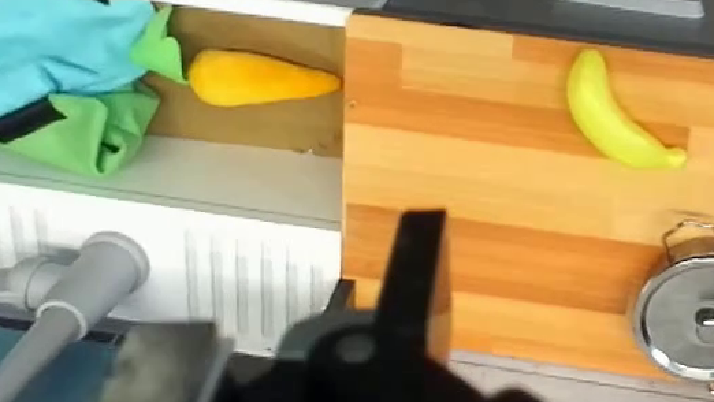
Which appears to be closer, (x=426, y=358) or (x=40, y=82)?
(x=426, y=358)

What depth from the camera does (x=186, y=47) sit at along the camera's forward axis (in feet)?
2.547

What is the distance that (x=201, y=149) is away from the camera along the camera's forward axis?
81.5 cm

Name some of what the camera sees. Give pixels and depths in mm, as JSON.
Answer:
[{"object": "banana toy", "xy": [610, 125], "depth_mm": 583}, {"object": "teal cloth", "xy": [28, 41], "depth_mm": 765}, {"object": "wooden counter", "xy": [473, 171], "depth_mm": 658}, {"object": "bulky yellow-orange toy", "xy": [253, 78], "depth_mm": 747}, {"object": "grey faucet", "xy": [28, 357], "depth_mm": 719}, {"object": "green cloth", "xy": [84, 138], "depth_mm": 764}]

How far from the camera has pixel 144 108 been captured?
79.7 cm

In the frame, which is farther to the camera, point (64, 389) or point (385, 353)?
point (64, 389)

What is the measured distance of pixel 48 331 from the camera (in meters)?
0.734

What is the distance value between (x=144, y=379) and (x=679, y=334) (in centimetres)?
57.4

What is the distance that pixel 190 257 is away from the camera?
29.94 inches

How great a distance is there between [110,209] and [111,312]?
0.090 meters

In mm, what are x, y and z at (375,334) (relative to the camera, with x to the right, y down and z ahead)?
(2, 15, 120)

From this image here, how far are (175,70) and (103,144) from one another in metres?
0.077

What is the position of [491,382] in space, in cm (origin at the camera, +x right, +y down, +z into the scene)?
(9.4, 12.7, 70.7)

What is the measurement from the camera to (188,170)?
2.593ft

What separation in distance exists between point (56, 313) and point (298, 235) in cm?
16.9

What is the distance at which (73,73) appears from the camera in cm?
76.2

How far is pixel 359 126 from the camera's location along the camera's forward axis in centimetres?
66.6

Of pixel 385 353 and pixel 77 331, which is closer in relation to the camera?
pixel 385 353
